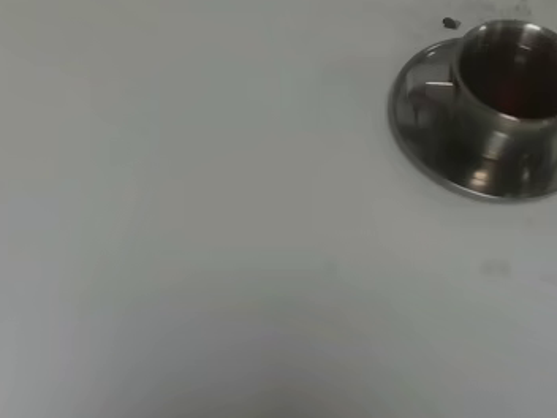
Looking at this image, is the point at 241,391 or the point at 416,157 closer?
the point at 241,391

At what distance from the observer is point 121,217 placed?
407 mm

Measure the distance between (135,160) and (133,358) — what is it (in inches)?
3.80

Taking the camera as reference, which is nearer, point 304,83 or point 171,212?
point 171,212

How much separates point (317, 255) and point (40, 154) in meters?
0.129

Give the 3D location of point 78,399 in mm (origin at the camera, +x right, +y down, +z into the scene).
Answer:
(-76, 72, 359)

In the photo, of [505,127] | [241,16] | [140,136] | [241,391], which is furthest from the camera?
[241,16]

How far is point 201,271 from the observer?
39.6cm

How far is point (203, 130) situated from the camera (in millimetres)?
438

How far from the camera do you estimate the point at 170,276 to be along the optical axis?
393 millimetres

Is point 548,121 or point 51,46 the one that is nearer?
point 548,121

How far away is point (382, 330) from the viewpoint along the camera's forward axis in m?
0.389

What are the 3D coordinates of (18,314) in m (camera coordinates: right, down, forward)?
(-0.103, 0.041, 0.376)

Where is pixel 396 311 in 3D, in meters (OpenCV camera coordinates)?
(0.049, 0.042, 0.395)

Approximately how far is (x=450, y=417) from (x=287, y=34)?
0.682 feet

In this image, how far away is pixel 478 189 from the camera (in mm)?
424

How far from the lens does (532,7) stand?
1.664 feet

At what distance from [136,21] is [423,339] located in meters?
0.210

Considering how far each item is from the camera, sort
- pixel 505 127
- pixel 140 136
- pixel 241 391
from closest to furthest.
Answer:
pixel 241 391 → pixel 505 127 → pixel 140 136

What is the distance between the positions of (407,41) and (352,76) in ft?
0.126

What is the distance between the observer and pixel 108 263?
39.4 centimetres

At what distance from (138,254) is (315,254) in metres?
0.075

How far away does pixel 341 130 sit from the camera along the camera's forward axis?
0.447 m
